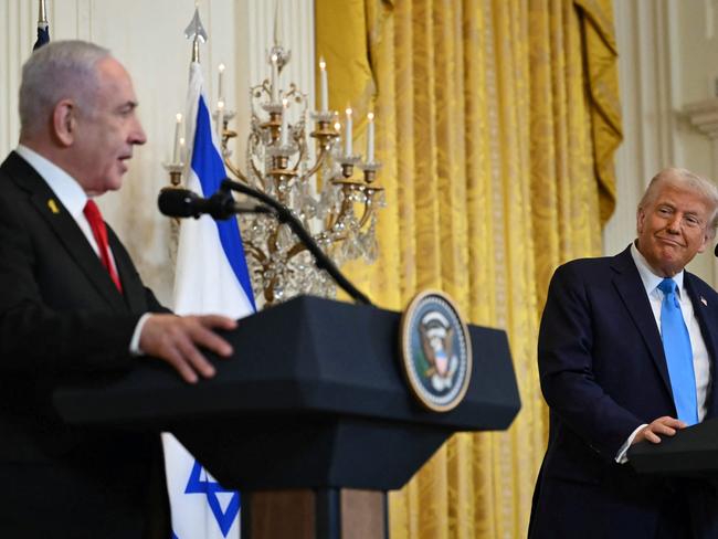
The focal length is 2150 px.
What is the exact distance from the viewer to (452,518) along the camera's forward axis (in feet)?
35.5

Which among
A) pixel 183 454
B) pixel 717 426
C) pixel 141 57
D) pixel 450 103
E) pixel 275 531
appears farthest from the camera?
pixel 450 103

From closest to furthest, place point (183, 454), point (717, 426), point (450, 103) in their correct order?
1. point (717, 426)
2. point (183, 454)
3. point (450, 103)

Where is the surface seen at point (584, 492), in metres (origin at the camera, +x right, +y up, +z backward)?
(0.69, -0.68, -6.52)

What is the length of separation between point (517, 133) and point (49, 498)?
27.0 ft

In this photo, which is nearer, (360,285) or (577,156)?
(360,285)

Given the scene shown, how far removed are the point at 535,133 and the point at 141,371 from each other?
867cm

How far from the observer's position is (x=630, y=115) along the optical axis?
1297 cm

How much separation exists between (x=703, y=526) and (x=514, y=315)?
522 cm

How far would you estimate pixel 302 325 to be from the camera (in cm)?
327

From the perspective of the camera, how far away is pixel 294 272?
8.47 m

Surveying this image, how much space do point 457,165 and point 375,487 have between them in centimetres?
751

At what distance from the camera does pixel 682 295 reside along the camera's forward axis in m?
6.95

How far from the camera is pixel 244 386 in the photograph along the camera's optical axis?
3.28 meters

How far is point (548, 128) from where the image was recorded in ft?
39.2

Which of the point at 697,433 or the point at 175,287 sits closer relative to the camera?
the point at 697,433

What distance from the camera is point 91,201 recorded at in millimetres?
4152

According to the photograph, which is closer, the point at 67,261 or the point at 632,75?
the point at 67,261

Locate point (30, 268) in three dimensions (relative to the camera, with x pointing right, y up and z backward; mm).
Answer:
(-578, 1, -3781)

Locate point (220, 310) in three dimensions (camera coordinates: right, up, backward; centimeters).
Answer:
(-52, -16, -810)

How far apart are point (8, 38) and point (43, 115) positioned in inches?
167

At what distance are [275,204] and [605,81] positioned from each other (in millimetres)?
8702

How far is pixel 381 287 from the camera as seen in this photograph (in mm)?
10468
